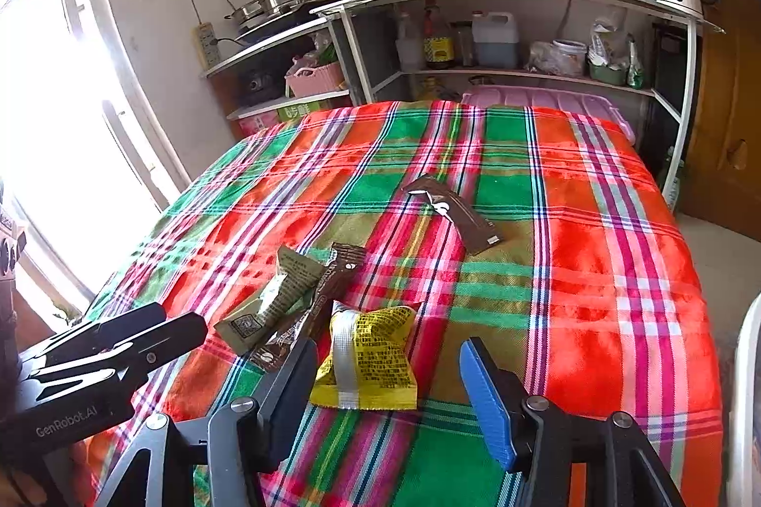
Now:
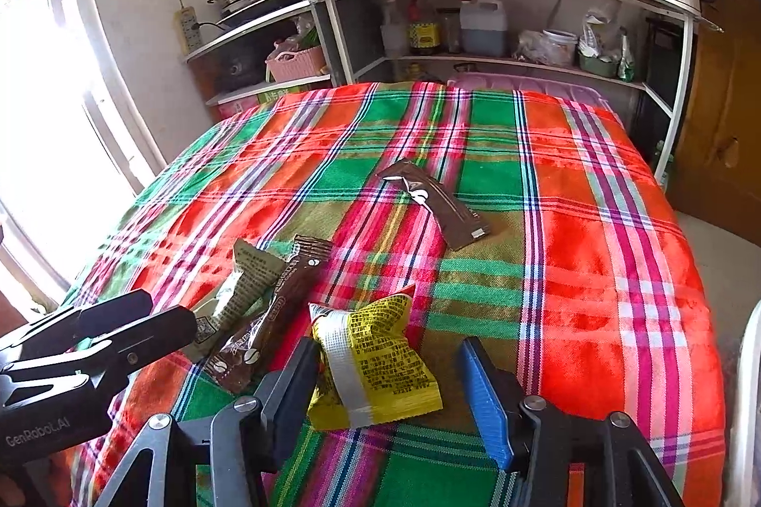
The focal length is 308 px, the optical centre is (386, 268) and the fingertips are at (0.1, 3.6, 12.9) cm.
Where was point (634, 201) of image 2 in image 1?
[634, 208]
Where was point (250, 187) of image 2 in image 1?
[283, 200]
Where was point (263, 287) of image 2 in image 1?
[304, 288]
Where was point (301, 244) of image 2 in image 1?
[338, 250]
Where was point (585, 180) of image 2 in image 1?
[590, 190]
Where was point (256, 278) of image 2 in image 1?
[298, 280]
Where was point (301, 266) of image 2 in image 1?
[339, 269]
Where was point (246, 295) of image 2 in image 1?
[289, 295]
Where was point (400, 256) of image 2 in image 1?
[426, 260]
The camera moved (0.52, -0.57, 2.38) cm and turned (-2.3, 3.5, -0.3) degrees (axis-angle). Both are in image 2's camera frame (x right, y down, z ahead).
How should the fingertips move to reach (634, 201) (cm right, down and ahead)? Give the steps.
Match in image 1: (634, 208)
Lens distortion: too large to triangulate
Depth by eye ≈ 15.6 cm
Right of the camera ≈ 17.0 cm
Down from the camera ≈ -4.6 cm
Offset = (right, down, depth) − fingertips = (17.0, -4.6, 15.6) − (0.1, 3.6, 12.9) = (16.9, -8.2, 2.7) cm
Between the fingers? no
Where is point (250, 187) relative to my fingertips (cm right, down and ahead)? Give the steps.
Match in image 1: (283, 200)
Lens distortion: too large to triangulate
Depth by eye ≈ 24.2 cm
Right of the camera ≈ -11.9 cm
Down from the camera ≈ -7.0 cm
Offset = (right, down, depth) − fingertips = (-11.9, -7.0, 24.2) − (0.1, 3.6, 12.9) = (-12.0, -10.6, 11.3) cm
Between the fingers? no
